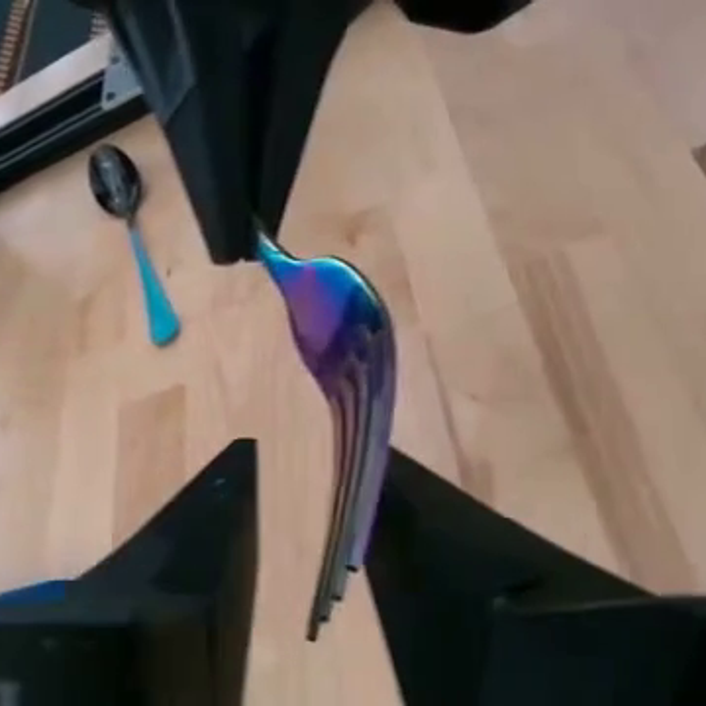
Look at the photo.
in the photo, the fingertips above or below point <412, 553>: Above.
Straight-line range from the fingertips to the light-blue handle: 31.6 centimeters.
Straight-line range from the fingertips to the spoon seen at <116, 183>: 42.8 centimeters.
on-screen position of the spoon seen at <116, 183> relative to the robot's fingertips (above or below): Above.
